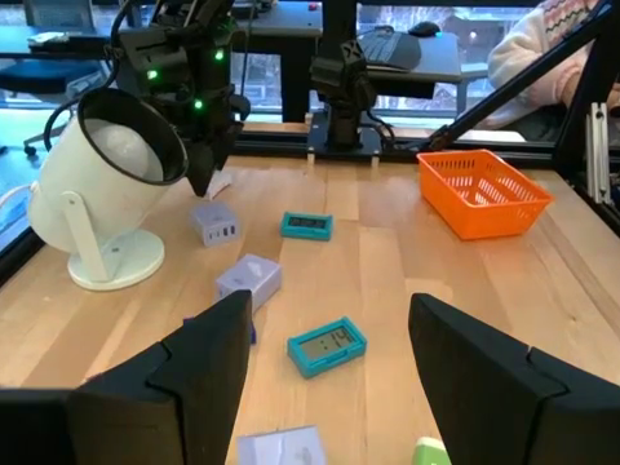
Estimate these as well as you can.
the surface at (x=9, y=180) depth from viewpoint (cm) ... 244.7
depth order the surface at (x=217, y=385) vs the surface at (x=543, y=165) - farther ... surface at (x=543, y=165)
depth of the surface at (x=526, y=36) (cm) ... 112.5
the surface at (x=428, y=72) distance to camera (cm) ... 95.8
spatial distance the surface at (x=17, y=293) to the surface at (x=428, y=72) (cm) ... 89.3
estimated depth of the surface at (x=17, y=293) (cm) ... 41.9
